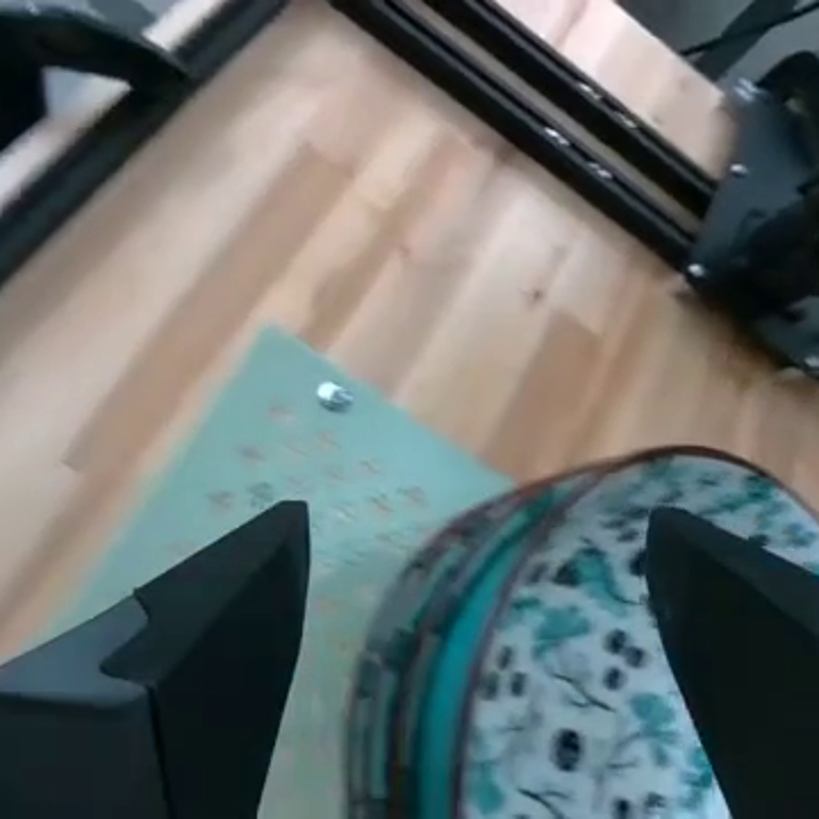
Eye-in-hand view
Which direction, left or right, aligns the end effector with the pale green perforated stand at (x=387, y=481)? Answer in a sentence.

The answer is left.

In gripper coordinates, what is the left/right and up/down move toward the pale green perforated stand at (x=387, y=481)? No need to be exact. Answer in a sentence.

Move the gripper 2 centimeters to the left and 4 centimeters down.

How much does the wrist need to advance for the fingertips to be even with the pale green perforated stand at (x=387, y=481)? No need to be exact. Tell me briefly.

About 11 centimeters, forward only.

